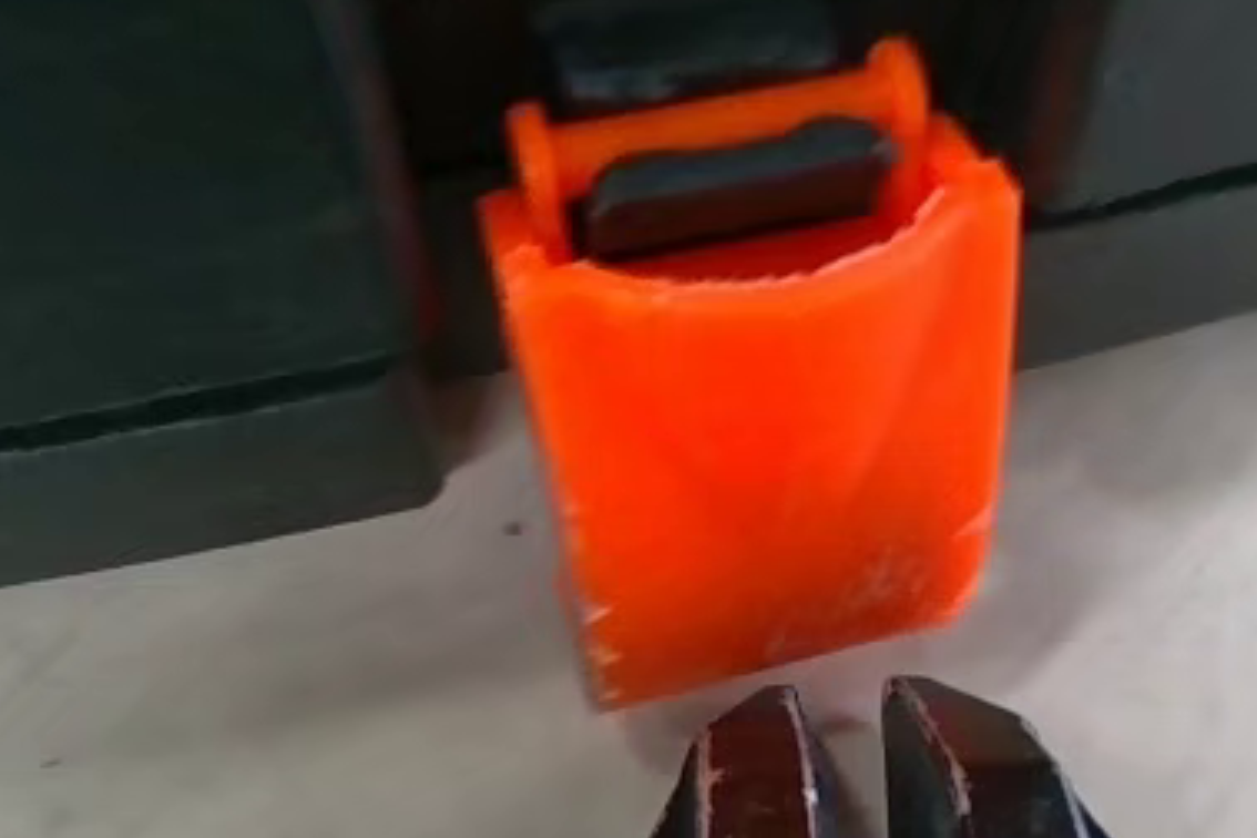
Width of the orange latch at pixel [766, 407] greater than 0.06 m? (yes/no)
No
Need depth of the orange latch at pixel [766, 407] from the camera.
7.8 cm or so.
